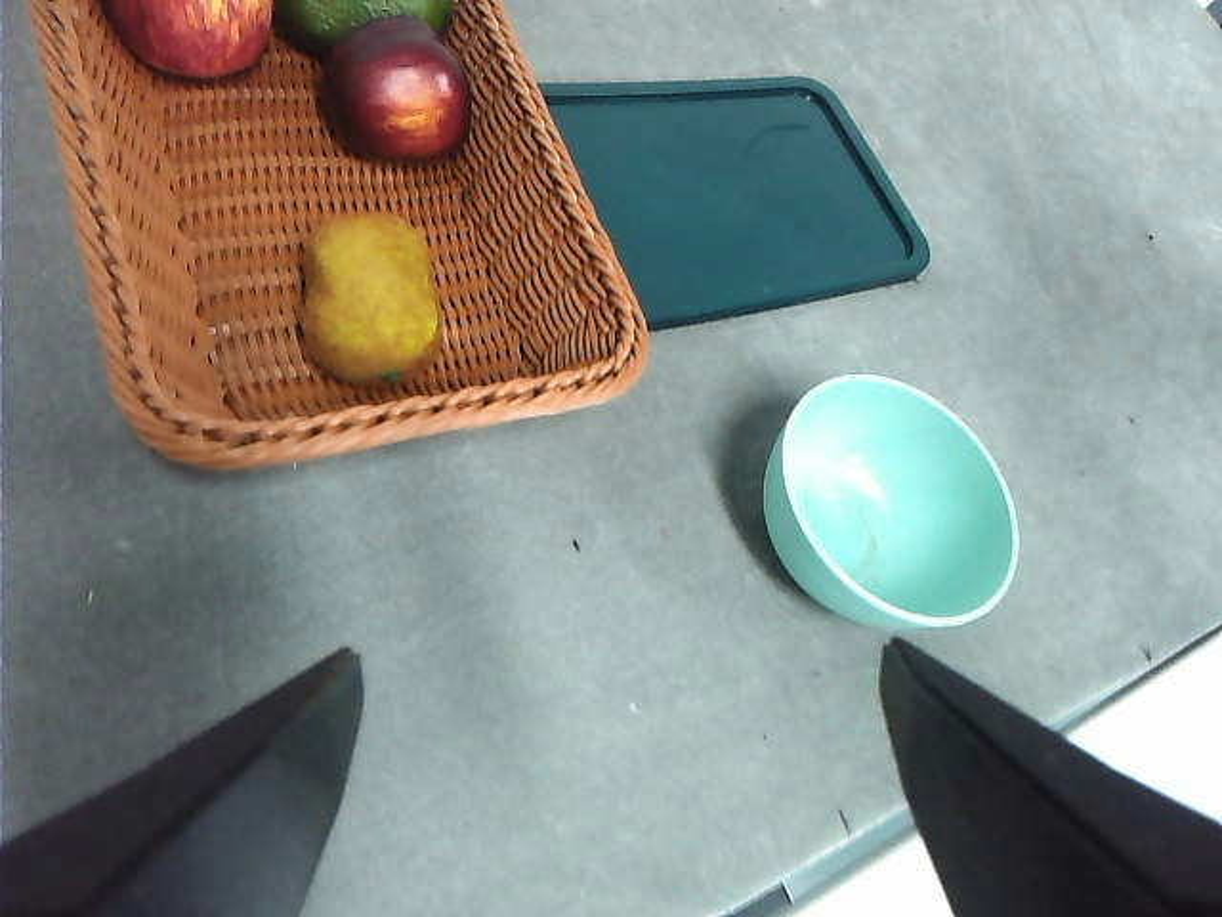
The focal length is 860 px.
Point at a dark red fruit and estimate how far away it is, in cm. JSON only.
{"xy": [398, 90], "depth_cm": 37.9}
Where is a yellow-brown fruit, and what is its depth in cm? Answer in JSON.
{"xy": [367, 298], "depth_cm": 33.1}
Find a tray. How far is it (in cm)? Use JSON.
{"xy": [736, 191], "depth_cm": 51.8}
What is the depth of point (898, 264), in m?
0.535
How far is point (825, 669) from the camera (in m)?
0.396
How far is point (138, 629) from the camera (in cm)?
30.4
